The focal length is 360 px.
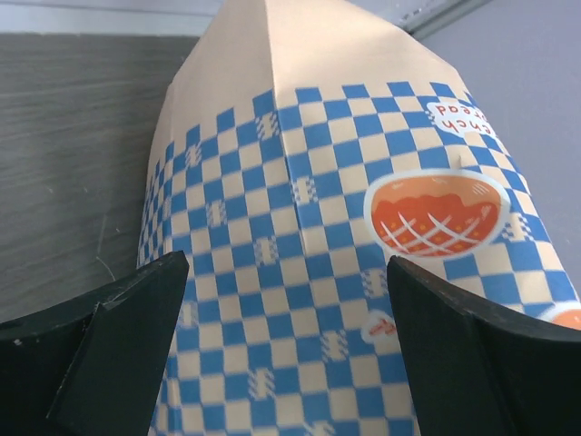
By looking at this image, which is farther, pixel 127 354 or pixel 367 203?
pixel 367 203

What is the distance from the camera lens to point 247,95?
183 mm

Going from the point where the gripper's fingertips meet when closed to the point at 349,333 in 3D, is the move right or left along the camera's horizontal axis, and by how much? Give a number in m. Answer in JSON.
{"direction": "right", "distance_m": 0.026}

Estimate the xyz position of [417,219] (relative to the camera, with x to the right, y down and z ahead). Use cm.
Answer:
(5.4, 0.0, 15.3)

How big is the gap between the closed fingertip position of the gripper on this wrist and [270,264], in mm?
11

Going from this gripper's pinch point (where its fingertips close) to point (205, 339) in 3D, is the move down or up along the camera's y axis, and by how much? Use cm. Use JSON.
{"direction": "down", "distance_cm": 3.7}

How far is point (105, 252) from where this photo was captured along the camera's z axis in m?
0.251

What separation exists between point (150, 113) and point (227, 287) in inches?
7.44

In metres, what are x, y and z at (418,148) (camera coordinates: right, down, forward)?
(0.059, -0.032, 0.162)

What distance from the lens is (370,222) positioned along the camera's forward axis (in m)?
0.153

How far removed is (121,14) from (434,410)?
33.3cm

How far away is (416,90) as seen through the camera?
0.183 metres

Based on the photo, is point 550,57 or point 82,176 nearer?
point 82,176

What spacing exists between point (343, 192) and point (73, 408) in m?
0.120

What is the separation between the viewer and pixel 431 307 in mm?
102

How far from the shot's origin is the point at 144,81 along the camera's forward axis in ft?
0.940

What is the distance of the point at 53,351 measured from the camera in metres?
0.066

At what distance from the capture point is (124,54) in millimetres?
279

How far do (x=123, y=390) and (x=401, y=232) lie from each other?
0.115 meters

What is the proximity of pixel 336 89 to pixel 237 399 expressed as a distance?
0.496 ft

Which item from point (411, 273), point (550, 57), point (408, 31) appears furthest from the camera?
point (408, 31)

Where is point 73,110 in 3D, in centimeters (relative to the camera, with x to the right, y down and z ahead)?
(-15.4, -7.8, 25.0)

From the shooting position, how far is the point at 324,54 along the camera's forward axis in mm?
188

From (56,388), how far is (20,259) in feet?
0.646

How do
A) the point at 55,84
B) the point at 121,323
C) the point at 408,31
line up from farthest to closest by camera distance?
the point at 408,31
the point at 55,84
the point at 121,323

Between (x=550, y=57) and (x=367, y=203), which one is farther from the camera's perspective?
(x=550, y=57)

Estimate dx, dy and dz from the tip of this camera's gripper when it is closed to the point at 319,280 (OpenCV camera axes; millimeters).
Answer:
(14, 9, 1)
